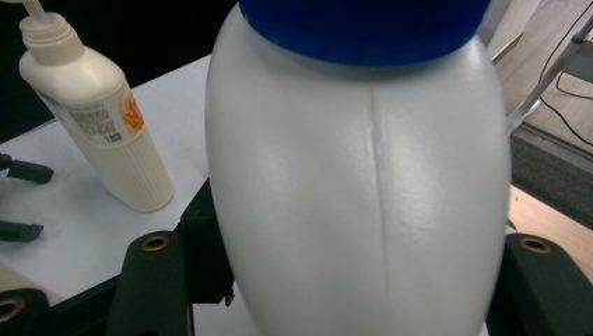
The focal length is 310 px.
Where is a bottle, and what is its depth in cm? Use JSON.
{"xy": [77, 80], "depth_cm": 23.7}
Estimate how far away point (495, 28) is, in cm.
136.0
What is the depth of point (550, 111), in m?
1.519
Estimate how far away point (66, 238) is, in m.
0.339
